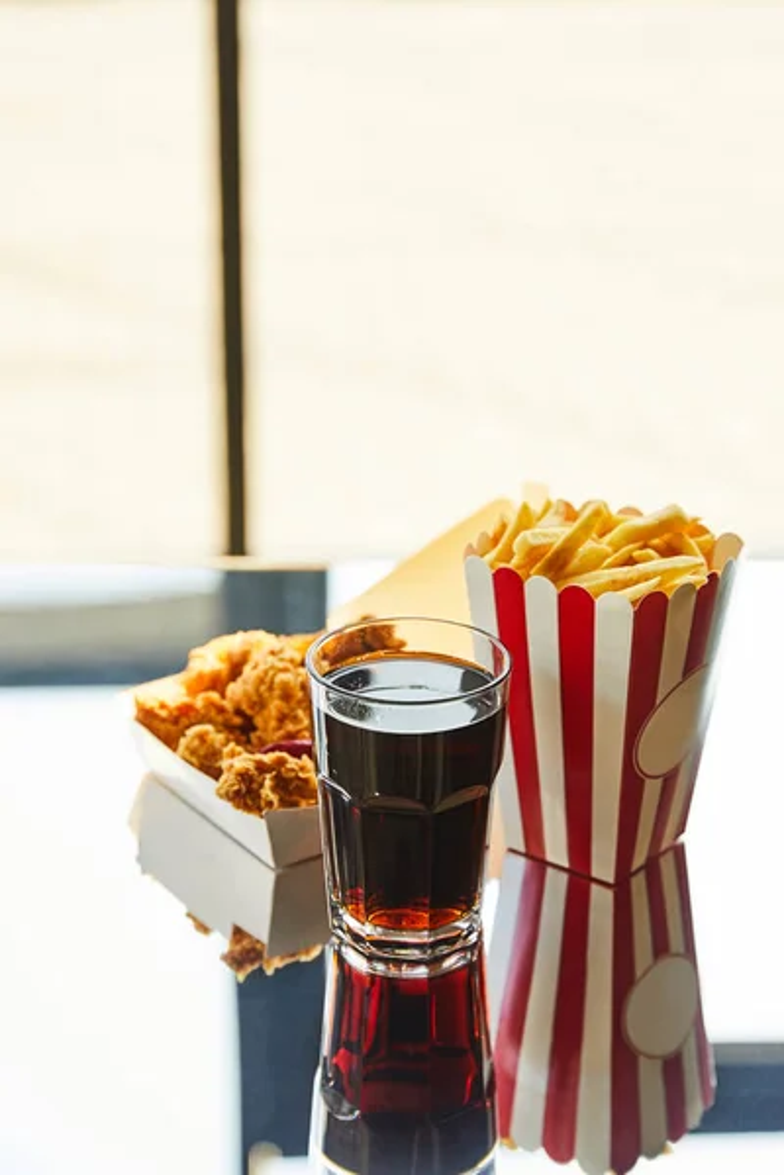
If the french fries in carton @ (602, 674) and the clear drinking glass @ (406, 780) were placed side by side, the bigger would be the french fries in carton.
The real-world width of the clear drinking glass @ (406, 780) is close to 6.8 centimetres.
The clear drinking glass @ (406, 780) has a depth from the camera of 94.3 centimetres.
